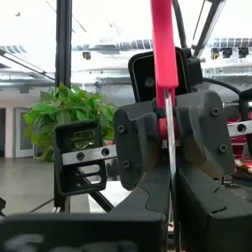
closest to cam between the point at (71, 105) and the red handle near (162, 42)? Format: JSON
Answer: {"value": "red handle near (162, 42)"}
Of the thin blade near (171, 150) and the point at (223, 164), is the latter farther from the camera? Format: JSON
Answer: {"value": true}
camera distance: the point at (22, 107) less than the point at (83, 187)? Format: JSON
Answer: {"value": false}
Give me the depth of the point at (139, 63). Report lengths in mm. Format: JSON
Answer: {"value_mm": 193}
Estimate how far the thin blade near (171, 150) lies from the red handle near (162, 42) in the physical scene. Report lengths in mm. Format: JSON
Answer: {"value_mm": 47}
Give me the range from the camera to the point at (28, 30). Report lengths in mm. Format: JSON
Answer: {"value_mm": 3904}
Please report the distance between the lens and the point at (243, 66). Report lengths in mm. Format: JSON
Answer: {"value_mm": 4388}
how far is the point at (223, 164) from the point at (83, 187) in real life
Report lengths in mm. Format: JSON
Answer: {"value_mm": 110}
